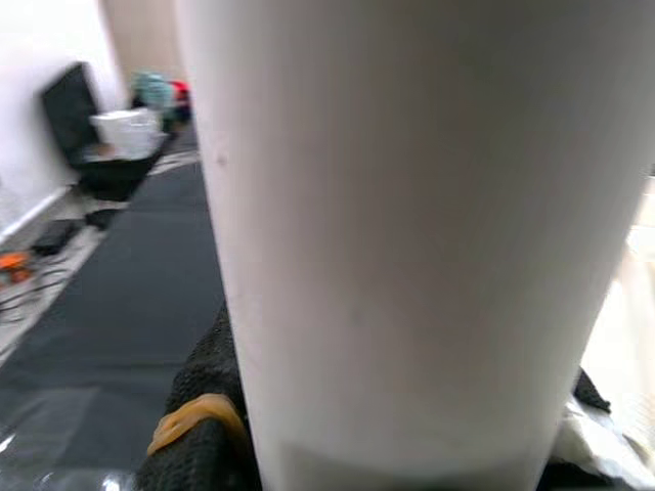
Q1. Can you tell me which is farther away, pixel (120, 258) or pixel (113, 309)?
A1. pixel (120, 258)

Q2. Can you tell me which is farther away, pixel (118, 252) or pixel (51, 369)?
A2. pixel (118, 252)

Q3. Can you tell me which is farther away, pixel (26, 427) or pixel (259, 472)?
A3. pixel (26, 427)

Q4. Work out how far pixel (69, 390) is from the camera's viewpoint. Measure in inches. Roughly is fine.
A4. 10

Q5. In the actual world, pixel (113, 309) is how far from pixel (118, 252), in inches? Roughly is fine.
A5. 3

